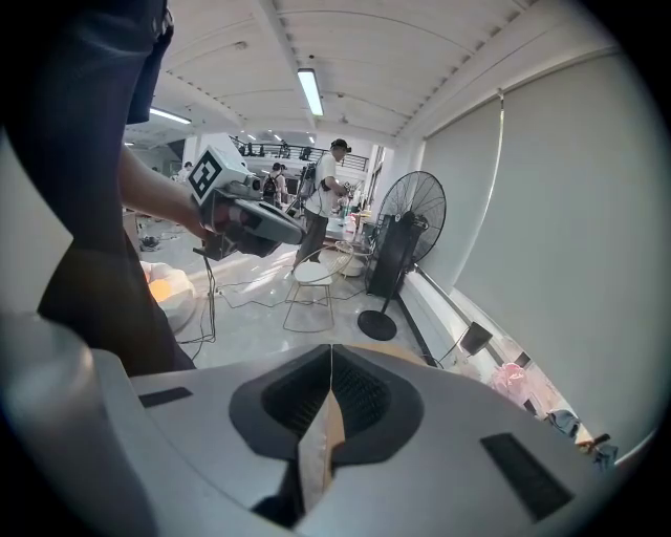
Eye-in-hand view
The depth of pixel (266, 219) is 8in.
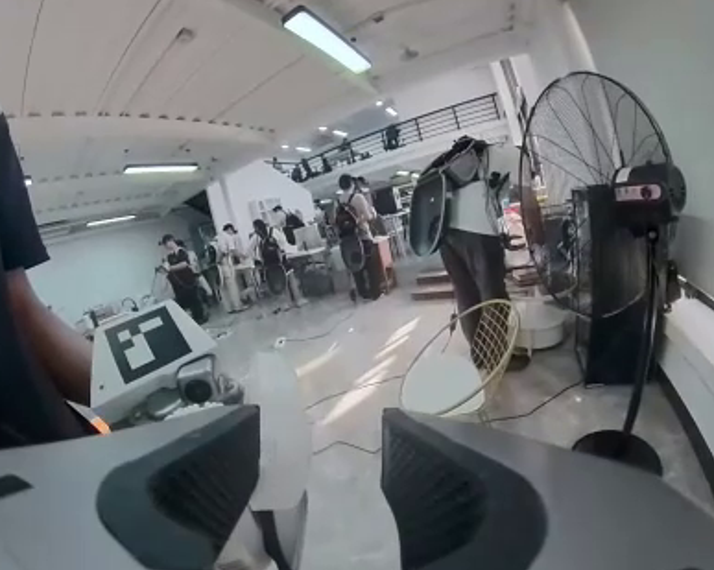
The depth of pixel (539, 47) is 84in.
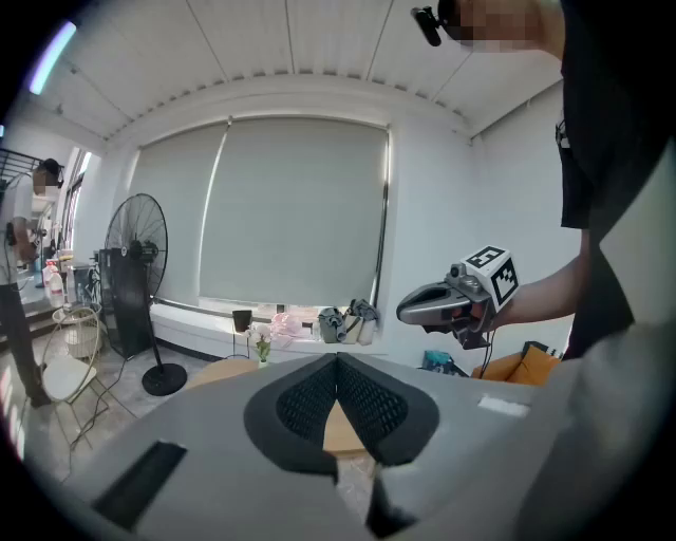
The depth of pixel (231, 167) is 51in.
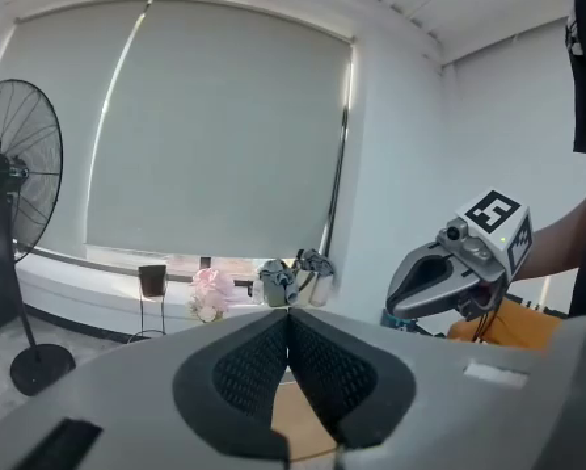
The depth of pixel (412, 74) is 51in.
